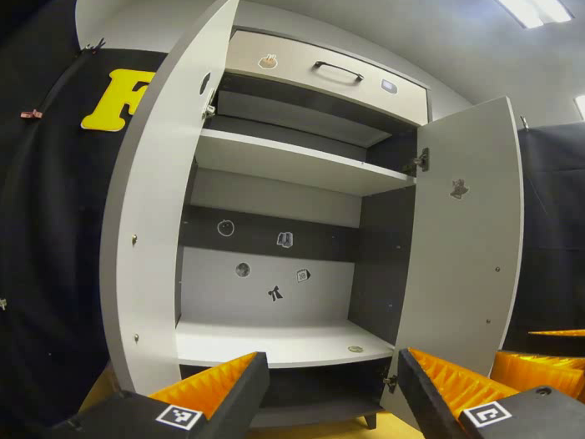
Between the surface at <269, 41> and the surface at <217, 174>, the one that comes first in depth is the surface at <269, 41>.
Between the surface at <360, 163> and the surface at <269, 41>, the distance is 40.3 centimeters.
The scene depth at the surface at <360, 163> is 54.7 centimeters.
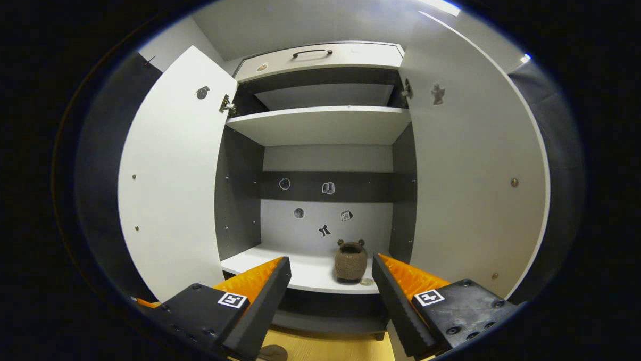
Between the surface at <252, 244> and the surface at <467, 168>, the one that comes first in depth is the surface at <467, 168>.
Between the surface at <467, 168> and the surface at <442, 137>, the distance is 8.1 centimeters.
The scene depth at the surface at <244, 241> is 49.8 centimeters.
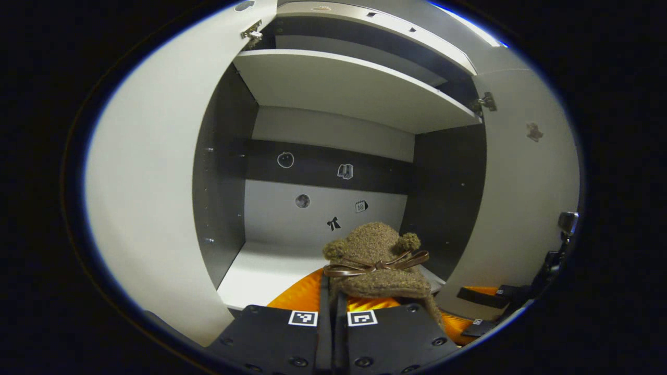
Between the surface at <235, 109> and the surface at <259, 110>, the one that comes first in depth is the surface at <235, 109>.
Between the surface at <199, 195> and the surface at <235, 109>, the distance is 19.5 centimeters.
The scene depth at the surface at <433, 258> is 35.5 centimeters.
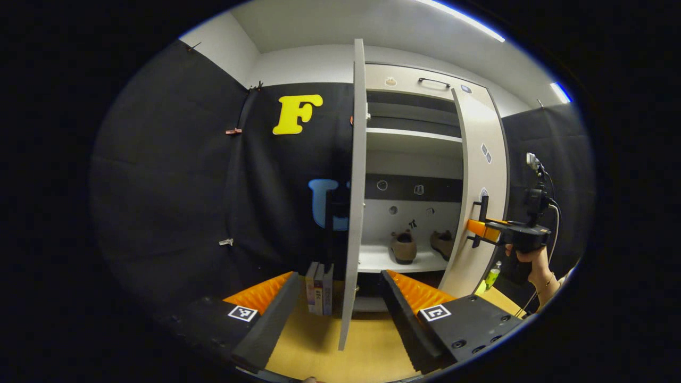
Between the surface at <317, 78> and the surface at <380, 153>, the one that comes first in depth is the surface at <380, 153>.
Between the surface at <330, 88> and the surface at <444, 208>, the distance is 107.8 centimeters.
The scene depth at the surface at <330, 88> is 93.8 centimeters.
